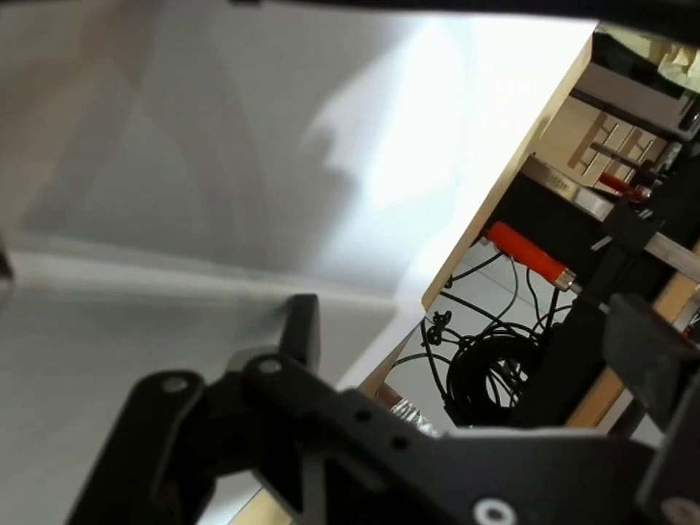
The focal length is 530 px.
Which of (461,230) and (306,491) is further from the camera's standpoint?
(461,230)

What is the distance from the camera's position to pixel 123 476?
85 mm

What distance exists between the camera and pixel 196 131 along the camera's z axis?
0.390 feet

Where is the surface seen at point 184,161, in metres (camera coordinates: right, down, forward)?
(-0.037, -0.023, 0.121)

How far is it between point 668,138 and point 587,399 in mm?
1447

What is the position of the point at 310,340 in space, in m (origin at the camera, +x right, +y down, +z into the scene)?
(-0.010, 0.019, 0.133)

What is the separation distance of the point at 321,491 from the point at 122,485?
0.034 meters

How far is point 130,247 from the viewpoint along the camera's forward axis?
0.121m

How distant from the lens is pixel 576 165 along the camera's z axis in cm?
171.2

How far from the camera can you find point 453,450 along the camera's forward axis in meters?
0.082

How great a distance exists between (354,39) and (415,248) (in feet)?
0.403

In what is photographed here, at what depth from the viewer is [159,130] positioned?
0.368 feet

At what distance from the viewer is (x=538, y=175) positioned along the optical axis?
48.8cm

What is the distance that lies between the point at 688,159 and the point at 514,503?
49.5 centimetres

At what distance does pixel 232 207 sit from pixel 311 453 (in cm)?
7.0

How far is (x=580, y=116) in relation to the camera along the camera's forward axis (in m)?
1.750

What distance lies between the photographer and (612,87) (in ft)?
5.486

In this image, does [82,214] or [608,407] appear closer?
[82,214]

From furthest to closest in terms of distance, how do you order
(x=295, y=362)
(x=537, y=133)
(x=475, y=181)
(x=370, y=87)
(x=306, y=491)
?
1. (x=537, y=133)
2. (x=475, y=181)
3. (x=370, y=87)
4. (x=295, y=362)
5. (x=306, y=491)

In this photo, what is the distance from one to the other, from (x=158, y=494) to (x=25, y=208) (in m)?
0.058

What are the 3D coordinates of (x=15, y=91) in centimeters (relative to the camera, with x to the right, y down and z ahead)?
(-5.6, -2.9, 9.1)

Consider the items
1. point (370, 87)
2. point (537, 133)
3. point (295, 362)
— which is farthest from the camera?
point (537, 133)

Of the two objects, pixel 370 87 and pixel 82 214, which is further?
pixel 370 87
